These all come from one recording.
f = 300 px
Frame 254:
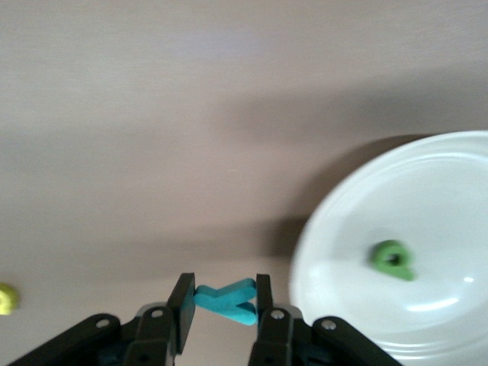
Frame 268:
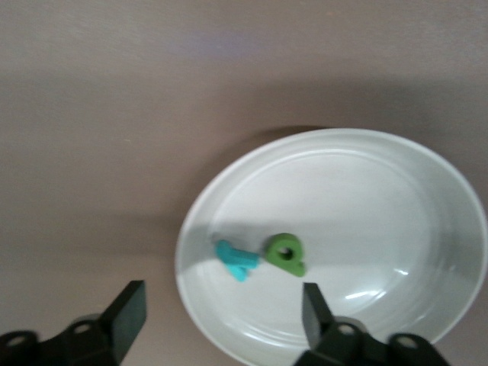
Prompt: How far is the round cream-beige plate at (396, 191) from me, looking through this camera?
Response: 18.7 centimetres

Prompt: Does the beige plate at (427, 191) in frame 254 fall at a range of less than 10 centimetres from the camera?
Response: no

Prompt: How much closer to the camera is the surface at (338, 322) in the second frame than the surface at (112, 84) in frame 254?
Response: 7.6 centimetres

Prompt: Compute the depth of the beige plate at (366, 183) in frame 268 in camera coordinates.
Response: 18.7 centimetres

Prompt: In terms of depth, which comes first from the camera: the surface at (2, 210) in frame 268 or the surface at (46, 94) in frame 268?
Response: the surface at (46, 94) in frame 268

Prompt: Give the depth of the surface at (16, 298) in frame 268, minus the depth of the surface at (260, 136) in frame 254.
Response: 4.8 centimetres

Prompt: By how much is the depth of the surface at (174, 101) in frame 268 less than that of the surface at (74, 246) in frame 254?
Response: 4.7 centimetres

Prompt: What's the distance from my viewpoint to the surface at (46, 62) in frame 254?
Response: 18.5 centimetres

